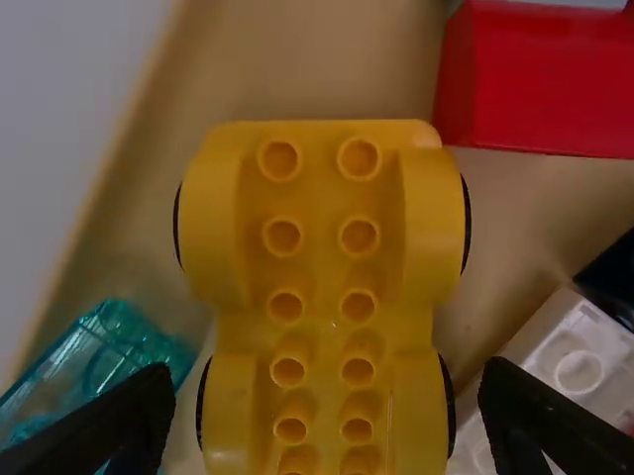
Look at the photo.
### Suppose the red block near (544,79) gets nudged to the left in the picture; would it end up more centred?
yes

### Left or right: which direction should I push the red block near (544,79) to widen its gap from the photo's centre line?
right

